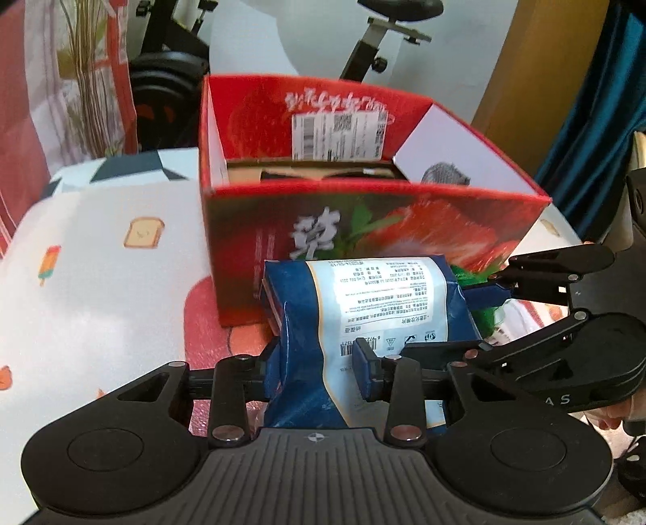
Q1. Need the camera-distance difference: point column 497, row 94 minus point column 369, row 252. I need it in inches. Round it.
A1. 14in

Q2. Which has the larger distance to the camera, point column 84, row 218 or point column 165, row 95?
A2. Point column 165, row 95

Q3. Would point column 68, row 242 be more than 20in from the camera in this shot?
A3. No

Q4. What's the range from the camera to point column 305, row 395? I need it in inches. Round it.
A4. 6in

Q5. Estimate depth: point column 284, row 360. I need it in inches. Round it.
A5. 5in

Q6. I want to know how far point column 305, row 395 is from point column 84, row 218. I need it in inches. Round it.
A6. 12in

